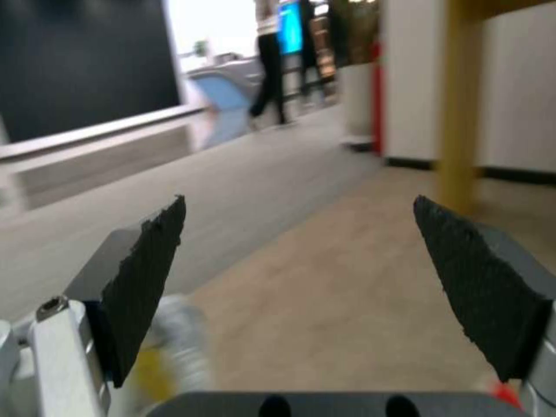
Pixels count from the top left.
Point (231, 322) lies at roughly 85.3 cm from the camera.
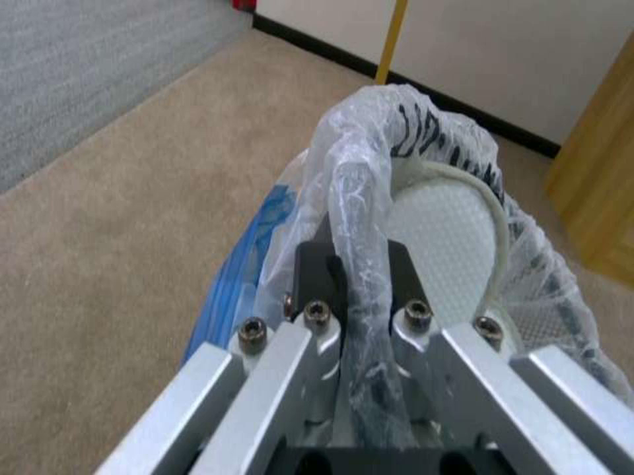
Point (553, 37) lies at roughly 114.8 cm from the camera.
